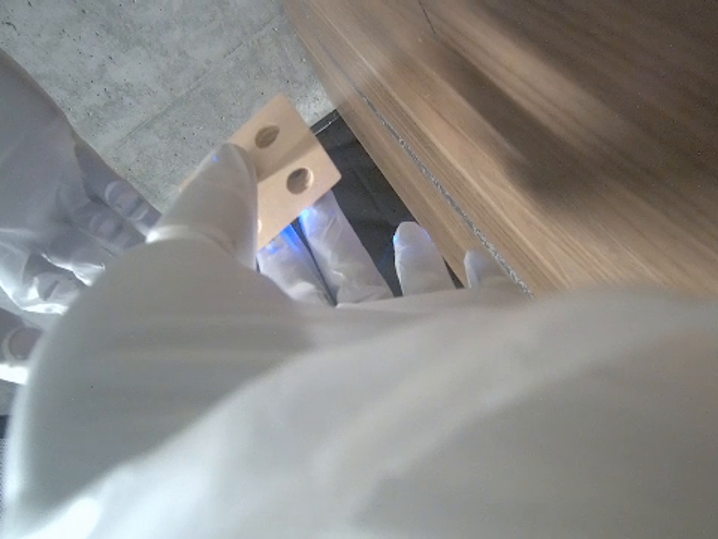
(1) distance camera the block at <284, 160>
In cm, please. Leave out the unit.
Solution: 14
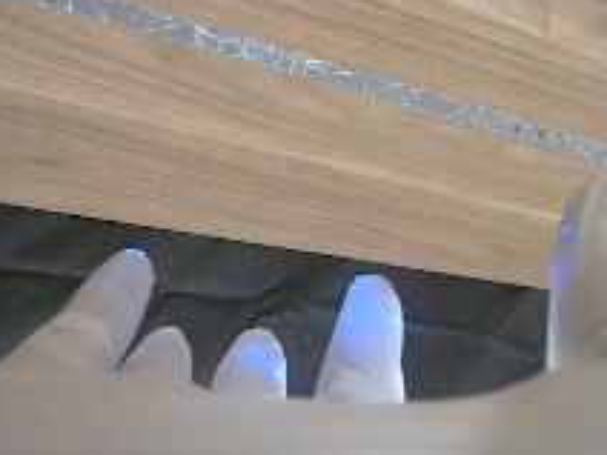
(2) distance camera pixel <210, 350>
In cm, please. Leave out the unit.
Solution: 58
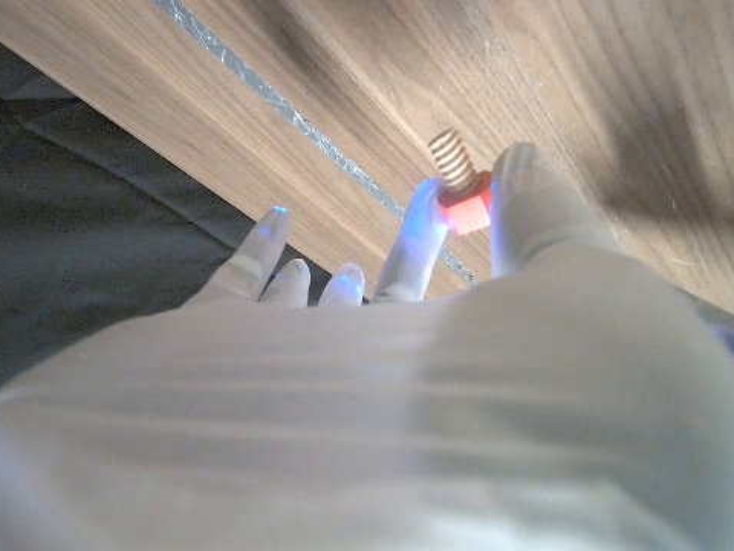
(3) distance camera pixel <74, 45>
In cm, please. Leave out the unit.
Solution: 30
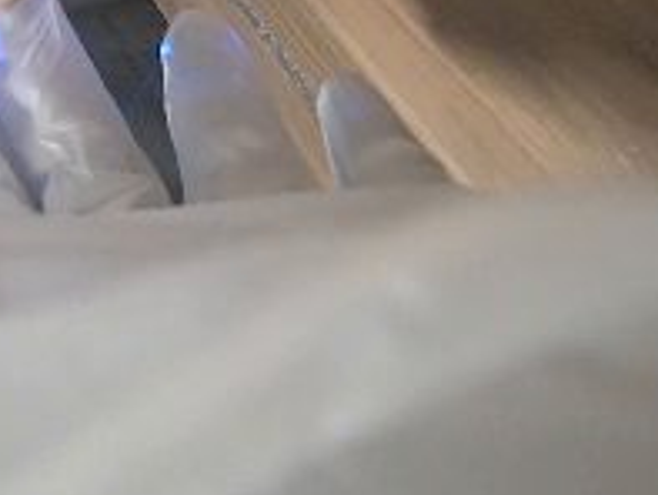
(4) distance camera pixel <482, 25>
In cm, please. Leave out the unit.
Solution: 20
